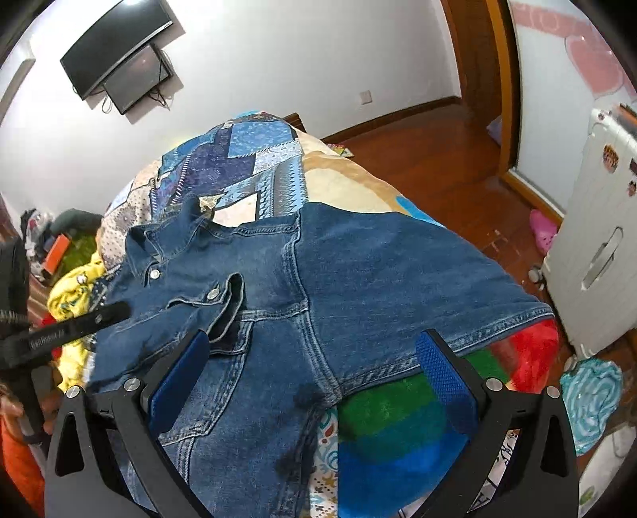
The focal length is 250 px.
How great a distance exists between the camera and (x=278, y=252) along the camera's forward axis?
0.273m

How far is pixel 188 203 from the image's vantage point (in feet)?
1.244

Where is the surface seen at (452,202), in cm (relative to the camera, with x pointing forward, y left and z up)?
(96.3, -64.5, 28.4)

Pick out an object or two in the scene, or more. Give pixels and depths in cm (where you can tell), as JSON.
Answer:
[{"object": "blue patchwork quilt", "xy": [255, 159], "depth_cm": 60.3}, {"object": "bed", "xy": [350, 179], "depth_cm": 34.5}, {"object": "yellow patterned cloth", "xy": [76, 287]}, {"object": "dark blue denim jacket", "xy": [358, 271], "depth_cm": 22.9}]

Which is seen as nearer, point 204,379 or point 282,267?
point 204,379

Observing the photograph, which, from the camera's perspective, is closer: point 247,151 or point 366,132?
point 247,151

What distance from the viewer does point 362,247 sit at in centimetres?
24.3

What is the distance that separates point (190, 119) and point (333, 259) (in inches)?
60.97

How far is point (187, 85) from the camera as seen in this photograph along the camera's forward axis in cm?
105.0

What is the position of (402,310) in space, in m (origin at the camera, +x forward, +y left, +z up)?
(0.195, -0.077, -0.039)

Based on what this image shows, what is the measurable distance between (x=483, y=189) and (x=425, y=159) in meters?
0.399

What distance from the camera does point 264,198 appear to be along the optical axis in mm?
393

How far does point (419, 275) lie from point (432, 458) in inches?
6.21

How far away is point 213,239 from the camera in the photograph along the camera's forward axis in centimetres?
37.0

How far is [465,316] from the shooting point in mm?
171

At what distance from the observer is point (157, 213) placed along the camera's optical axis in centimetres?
58.9

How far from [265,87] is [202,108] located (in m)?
0.417

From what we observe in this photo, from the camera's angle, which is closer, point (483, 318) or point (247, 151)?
point (483, 318)
